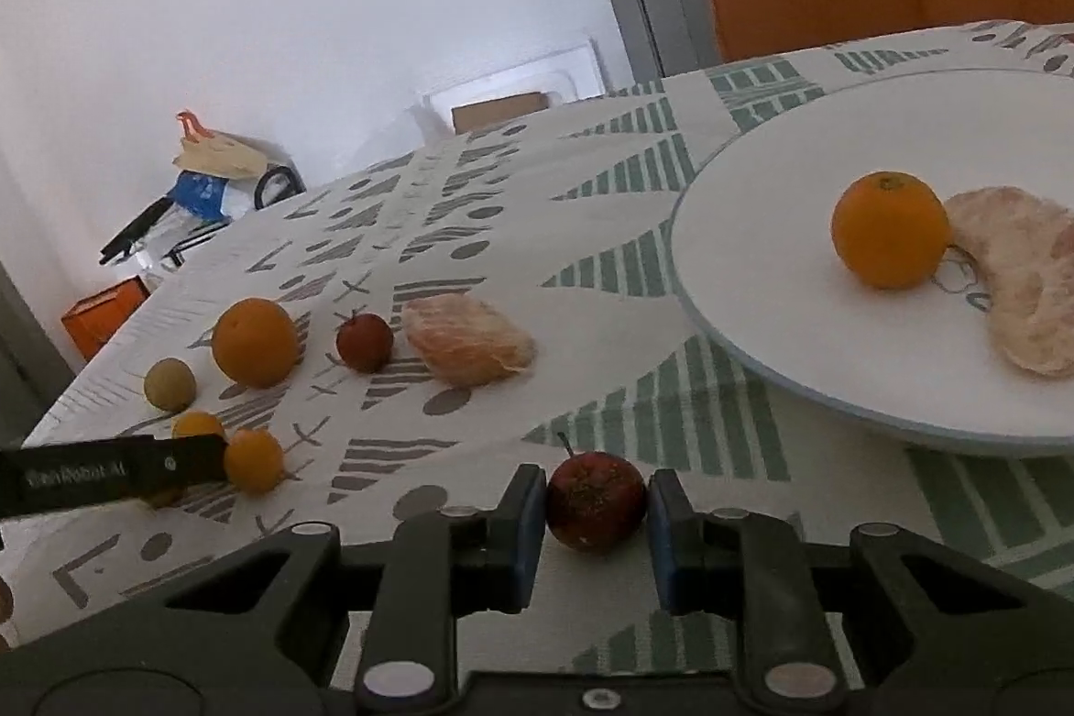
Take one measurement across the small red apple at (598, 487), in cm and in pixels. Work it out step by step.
Actual span ≈ 2.1 cm
Opposite edges: (585, 552), (606, 452)
Span in the image = √((606 - 585)² + (552 - 452)²) = 102 px
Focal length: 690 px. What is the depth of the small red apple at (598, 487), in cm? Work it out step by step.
Distance = focal length · actual span / span in the image = 690 · 2.1 / 102 = 14.2 cm
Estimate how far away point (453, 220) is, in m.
0.355
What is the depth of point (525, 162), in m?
0.397
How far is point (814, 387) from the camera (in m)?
0.139
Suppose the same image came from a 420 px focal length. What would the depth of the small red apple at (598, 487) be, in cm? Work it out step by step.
Distance = focal length · actual span / span in the image = 420 · 2.1 / 102 = 8.6 cm
